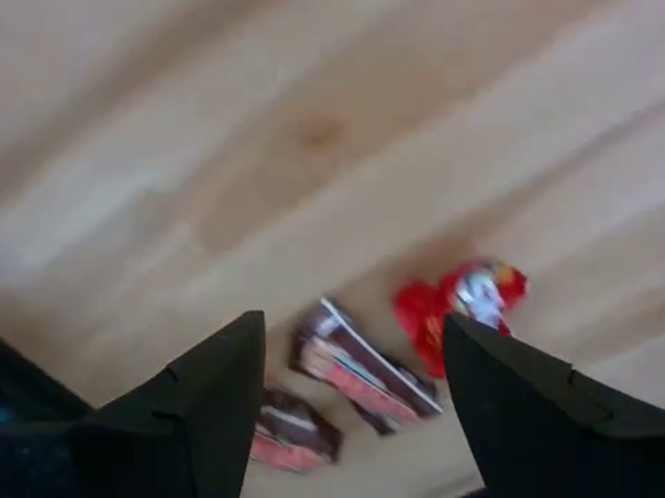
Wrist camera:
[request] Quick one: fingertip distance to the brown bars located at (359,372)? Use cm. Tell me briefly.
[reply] About 10.8 cm straight-line.
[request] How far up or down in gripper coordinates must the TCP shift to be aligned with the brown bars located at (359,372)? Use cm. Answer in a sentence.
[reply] You'd move 6.9 cm down.
